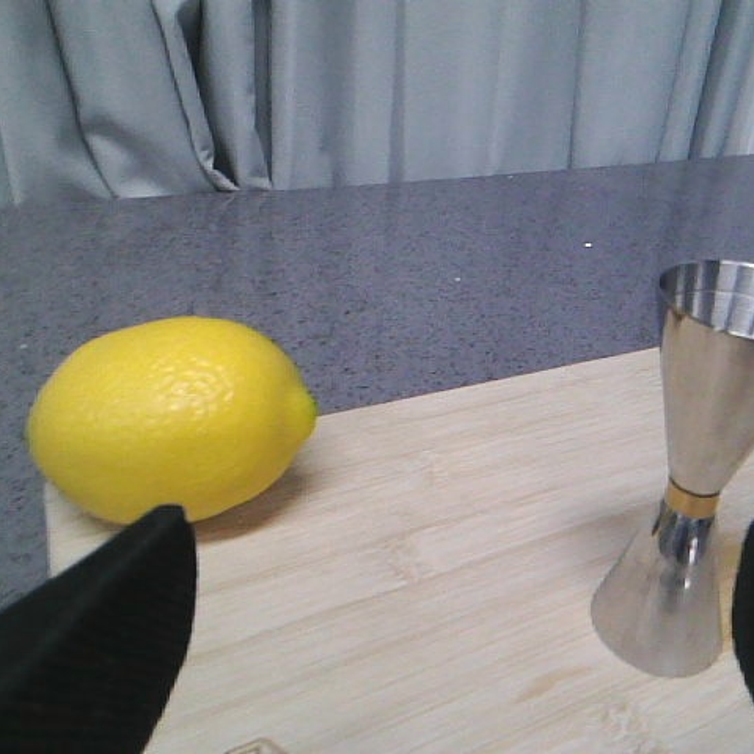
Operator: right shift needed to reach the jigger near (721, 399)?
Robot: Yes
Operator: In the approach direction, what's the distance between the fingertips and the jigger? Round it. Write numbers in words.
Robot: Seven centimetres
